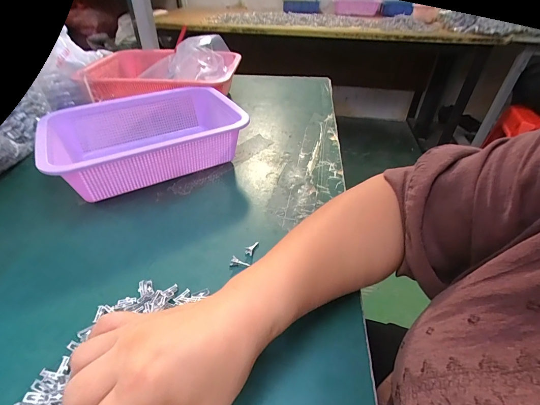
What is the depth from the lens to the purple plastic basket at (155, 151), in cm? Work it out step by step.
Opposite edges: (35, 165), (249, 121)
True size parallel to the image plane: about 33.2 cm
Size in pixels = sqrt((249 - 35)^2 + (165 - 121)^2) = 218 px
Focal length: about 290 px
Depth = focal length * true size / size in pixels = 290 * 33.2 / 218 = 44.2 cm
